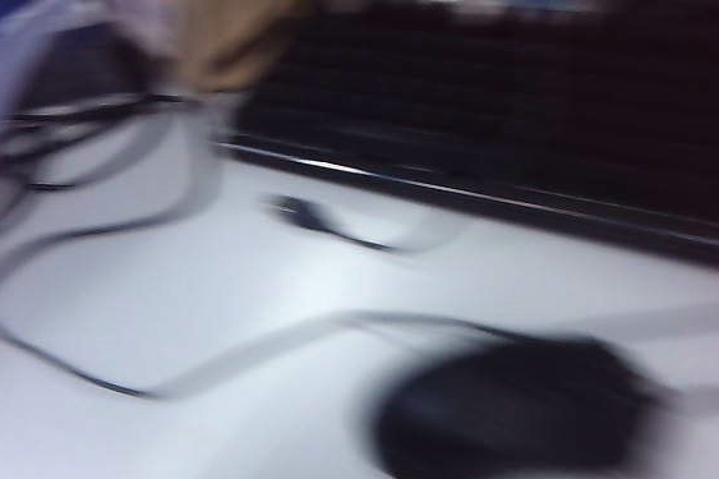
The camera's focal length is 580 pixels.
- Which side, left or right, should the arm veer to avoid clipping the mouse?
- Left.
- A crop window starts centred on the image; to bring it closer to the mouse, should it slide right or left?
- Right.
